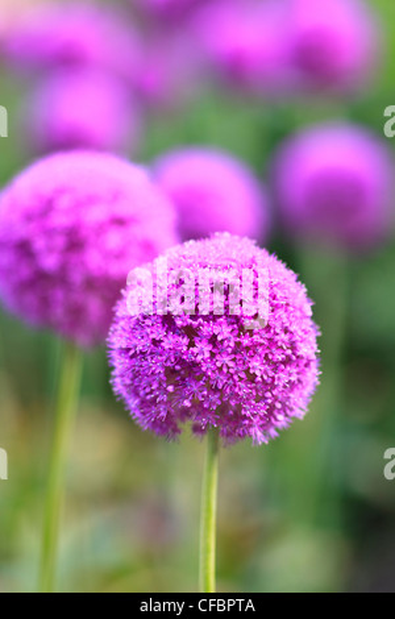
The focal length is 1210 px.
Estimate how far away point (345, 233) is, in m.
1.100
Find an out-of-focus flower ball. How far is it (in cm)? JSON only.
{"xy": [82, 113], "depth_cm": 110.3}
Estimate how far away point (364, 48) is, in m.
1.222
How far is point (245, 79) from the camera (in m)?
1.202
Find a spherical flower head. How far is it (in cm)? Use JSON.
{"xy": [215, 341], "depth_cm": 54.0}
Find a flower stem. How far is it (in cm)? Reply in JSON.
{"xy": [58, 462], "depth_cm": 70.3}
